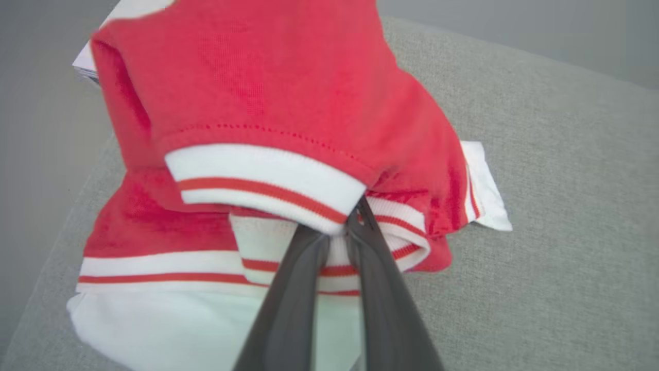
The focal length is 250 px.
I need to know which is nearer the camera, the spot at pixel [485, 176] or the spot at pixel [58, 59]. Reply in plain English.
the spot at pixel [485, 176]
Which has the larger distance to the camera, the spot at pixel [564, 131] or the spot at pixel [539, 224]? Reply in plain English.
The spot at pixel [564, 131] is the more distant one.
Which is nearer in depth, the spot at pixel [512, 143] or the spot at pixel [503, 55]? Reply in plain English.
The spot at pixel [512, 143] is in front.
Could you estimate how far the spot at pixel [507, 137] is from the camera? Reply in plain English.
Its depth is about 17.5 cm.
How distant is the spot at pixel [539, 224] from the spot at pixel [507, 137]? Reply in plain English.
I'd say 6.2 cm.
